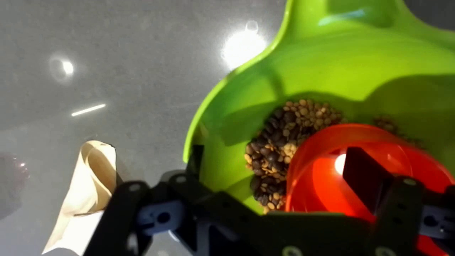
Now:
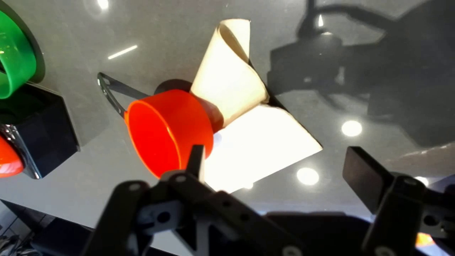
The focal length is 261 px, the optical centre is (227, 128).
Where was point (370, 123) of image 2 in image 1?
hidden
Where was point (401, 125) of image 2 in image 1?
hidden
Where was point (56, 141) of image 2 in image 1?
out of view
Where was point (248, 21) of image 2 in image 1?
[114, 150]
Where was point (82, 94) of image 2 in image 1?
out of view
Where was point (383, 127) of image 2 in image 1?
hidden
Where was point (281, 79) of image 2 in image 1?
hidden
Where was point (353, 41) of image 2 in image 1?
hidden
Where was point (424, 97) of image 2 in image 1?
hidden
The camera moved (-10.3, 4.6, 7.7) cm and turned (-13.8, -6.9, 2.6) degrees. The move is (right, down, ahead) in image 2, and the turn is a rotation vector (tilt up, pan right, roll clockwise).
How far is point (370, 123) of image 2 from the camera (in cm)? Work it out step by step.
Match in image 1: hidden, so can't triangulate
Estimated depth ≈ 22.0 cm
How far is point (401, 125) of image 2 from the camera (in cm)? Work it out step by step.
Match in image 1: hidden, so can't triangulate
Estimated depth ≈ 21.2 cm
